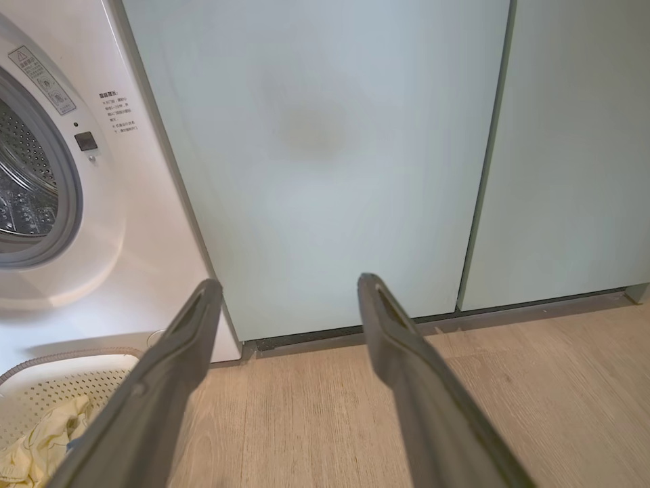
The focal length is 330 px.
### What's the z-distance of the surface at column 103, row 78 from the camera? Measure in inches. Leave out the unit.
14

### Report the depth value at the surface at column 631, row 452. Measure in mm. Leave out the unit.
513

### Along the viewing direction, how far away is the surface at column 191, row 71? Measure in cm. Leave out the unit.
37

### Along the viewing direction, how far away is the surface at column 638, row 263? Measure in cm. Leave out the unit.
66

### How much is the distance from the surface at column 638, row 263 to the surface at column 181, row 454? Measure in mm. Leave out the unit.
897

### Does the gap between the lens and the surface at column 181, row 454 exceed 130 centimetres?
nope

